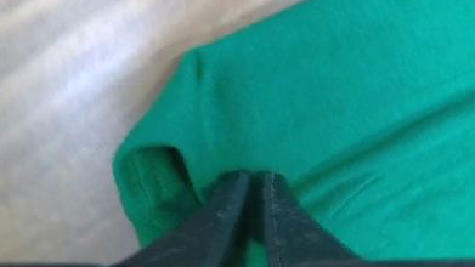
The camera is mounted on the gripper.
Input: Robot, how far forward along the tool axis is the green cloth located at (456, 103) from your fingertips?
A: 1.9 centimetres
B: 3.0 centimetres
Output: A: 1.9 centimetres
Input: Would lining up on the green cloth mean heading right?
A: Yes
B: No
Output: A: Yes
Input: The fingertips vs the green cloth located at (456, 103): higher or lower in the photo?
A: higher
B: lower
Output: B: lower
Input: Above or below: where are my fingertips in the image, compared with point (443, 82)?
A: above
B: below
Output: B: below
